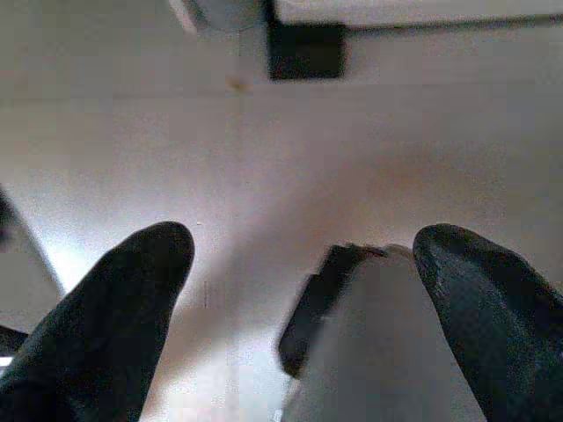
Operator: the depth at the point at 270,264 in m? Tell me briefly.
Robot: Depth: 0.461 metres.
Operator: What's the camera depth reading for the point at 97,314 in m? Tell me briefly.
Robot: Close to 0.061 metres.
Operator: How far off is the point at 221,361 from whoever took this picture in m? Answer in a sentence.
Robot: Its depth is about 0.457 metres.
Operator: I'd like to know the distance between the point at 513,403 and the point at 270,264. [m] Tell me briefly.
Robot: Looks like 0.402 metres.
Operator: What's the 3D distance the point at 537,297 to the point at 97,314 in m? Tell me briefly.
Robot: About 0.078 metres, straight-line.
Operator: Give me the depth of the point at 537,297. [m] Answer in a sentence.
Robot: I'd say 0.064 metres.
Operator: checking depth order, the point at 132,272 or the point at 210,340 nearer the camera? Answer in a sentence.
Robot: Pretty sure it's the point at 132,272.
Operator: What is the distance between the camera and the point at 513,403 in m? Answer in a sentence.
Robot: Its depth is about 0.065 metres.
